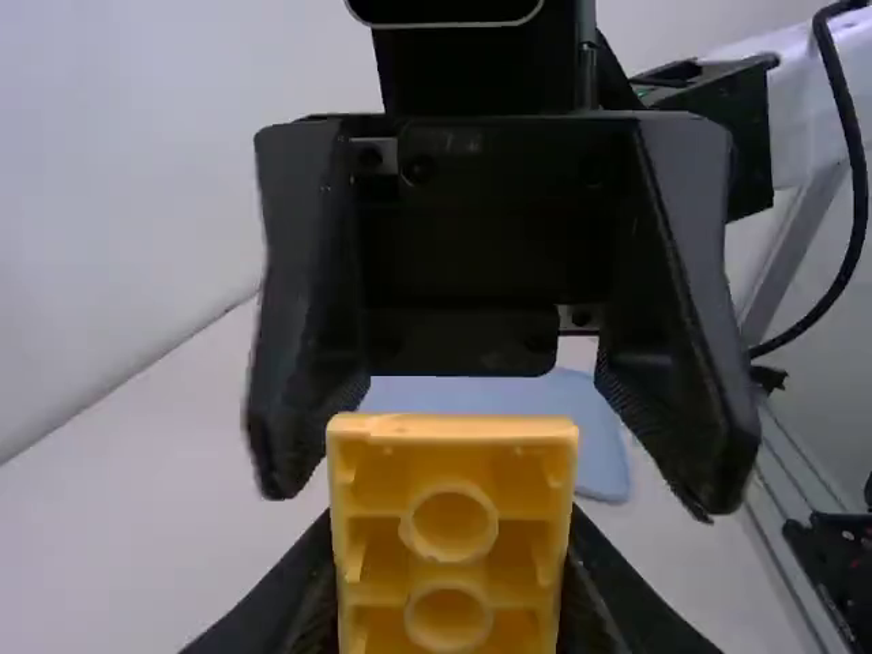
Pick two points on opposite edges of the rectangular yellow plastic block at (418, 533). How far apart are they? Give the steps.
Real span ≈ 3.1 cm
Endpoints: (333, 533), (567, 533)
Span in pixels = 567 - 333 = 234 px
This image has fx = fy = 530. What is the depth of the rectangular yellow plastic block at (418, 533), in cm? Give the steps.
Distance = focal length × real span / span in pixels = 530 × 3.1 / 234 = 7.0 cm
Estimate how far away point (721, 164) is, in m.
0.105
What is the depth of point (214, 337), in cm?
67.9
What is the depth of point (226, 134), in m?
0.656
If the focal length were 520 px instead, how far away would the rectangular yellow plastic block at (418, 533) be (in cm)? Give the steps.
Distance = focal length × real span / span in pixels = 520 × 3.1 / 234 = 6.9 cm
